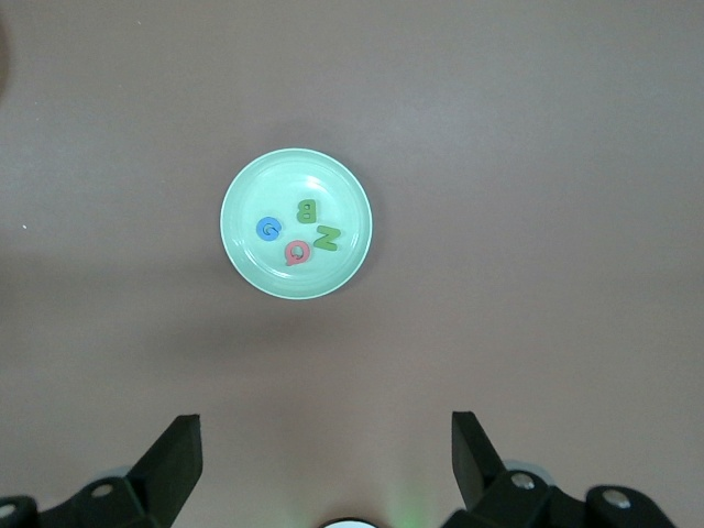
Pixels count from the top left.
Edge to edge, how wide is the green plate near (297, 211)? A rough figure will do. -> I'd say 198 mm.
